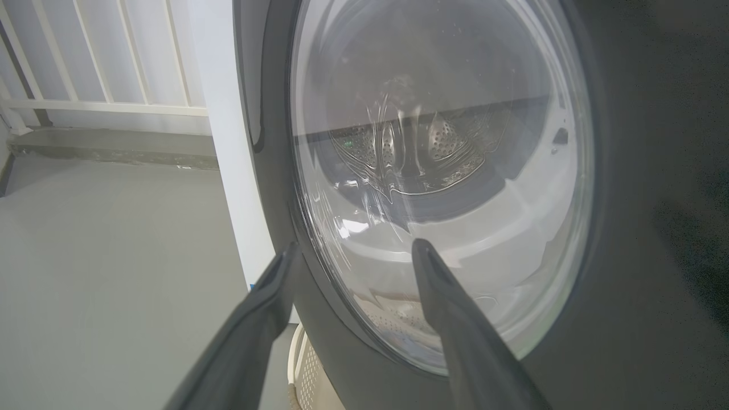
1. Which would the camera see as farther away: point column 64, row 226 or the white railing @ column 102, row 68?
The white railing @ column 102, row 68
2. How much farther away does point column 97, row 277 sit than point column 53, row 324?
11 centimeters
3. How far away from the viewer does point column 68, row 101 sit?
96 centimeters
4. What's the range from the camera to point column 130, row 312?
58 centimeters
